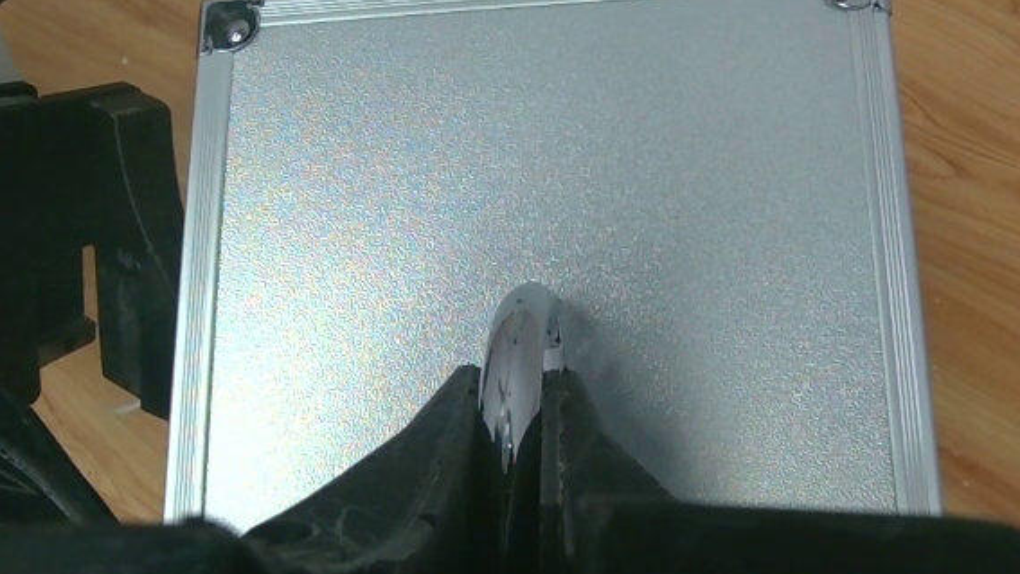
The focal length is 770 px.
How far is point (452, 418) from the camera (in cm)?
11.4
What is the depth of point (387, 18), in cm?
16.9
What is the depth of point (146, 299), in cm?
23.6
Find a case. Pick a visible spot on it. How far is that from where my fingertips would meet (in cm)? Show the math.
Where the fingertips would meet: at (506, 387), depth ≈ 14.9 cm
Case: at (605, 132), depth ≈ 15.9 cm
Forward = object depth − fingertip depth = 15.9 − 14.9 = 1.0 cm
Right of the fingertips ≈ 2.0 cm
Down from the fingertips ≈ -5.1 cm
Straight-line distance = √(forward² + right² + down²) = √(1.0² + 2.0² + (-5.1)²) = 5.6 cm
